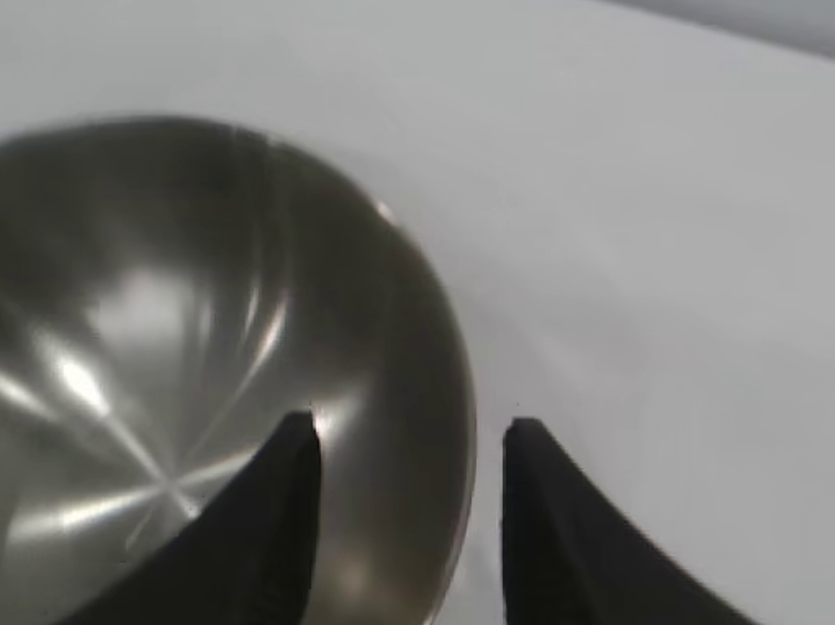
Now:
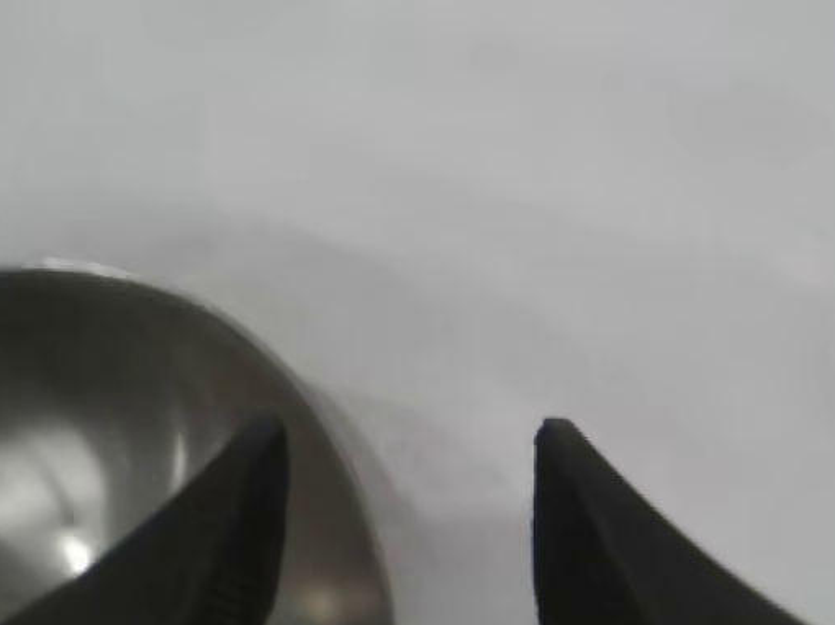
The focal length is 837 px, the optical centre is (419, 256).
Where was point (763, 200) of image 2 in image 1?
[570, 194]
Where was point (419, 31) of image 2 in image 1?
[280, 47]
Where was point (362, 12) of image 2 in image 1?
[228, 29]
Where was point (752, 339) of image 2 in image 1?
[556, 307]
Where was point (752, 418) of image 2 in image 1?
[553, 372]
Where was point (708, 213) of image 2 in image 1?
[523, 204]
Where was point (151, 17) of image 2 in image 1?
[27, 26]
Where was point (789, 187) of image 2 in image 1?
[591, 183]
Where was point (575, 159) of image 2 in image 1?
[413, 158]
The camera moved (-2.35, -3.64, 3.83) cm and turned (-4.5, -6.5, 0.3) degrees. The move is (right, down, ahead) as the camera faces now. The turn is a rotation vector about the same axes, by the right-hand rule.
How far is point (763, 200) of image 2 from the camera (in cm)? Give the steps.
Same point in image 1: (570, 194)
Lens distortion: small
Corrected for the turn = (570, 194) rotated by (4.5, 6.5, -0.3) degrees = (672, 124)
Shift in x = 672 − 763 = -91 px
Pixels from centre = 672 − 419 = 253 px
Depth = (focal length × move right − pixels from centre × move ahead) / shift = (837 × (-2.35) − 253 × 3.83) / (-91) = (-1966.95 − 968.99) / (-91) = -2935.94 / (-91) = 32.3 cm
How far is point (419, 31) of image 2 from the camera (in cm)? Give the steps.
Same point in image 1: (280, 47)
Lens distortion: small
Corrected for the turn = (280, 47) rotated by (4.5, 6.5, -0.3) degrees = (373, -21)
Shift in y = -21 − 31 = -52 px
Pixels from centre = -21 − 256 = -277 px
Depth = (focal length × move down − pixels from centre × move ahead) / shift = (837 × (-3.64) − (-277) × 3.83) / (-52) = (-3046.68 − (-1060.91)) / (-52) = -1985.77 / (-52) = 38.2 cm
